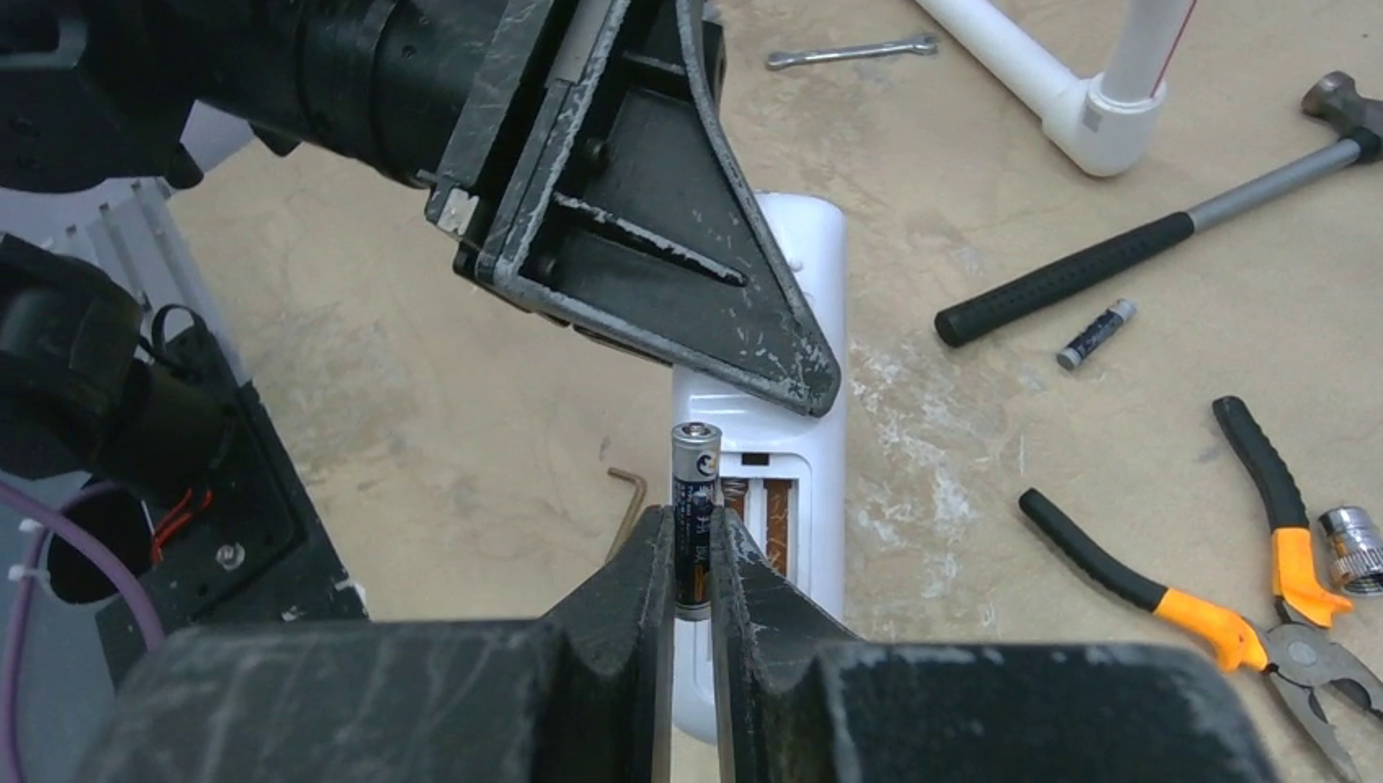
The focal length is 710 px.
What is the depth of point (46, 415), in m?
0.30
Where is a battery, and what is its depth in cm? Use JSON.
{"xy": [693, 436], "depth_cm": 14.0}
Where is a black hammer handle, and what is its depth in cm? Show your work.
Pixel: (1091, 265)
Edge pixels: (938, 334), (1191, 219)
Apparent size = sqrt((1191 - 938)**2 + (334 - 219)**2) = 278 px
True size ~ 13.0 cm
Distance = focal length * true size / apparent size = 710 * 13.0 / 278 = 33.2 cm
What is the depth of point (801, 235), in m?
0.18
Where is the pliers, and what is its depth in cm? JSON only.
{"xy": [1289, 651], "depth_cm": 24.7}
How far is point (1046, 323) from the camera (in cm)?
33.9
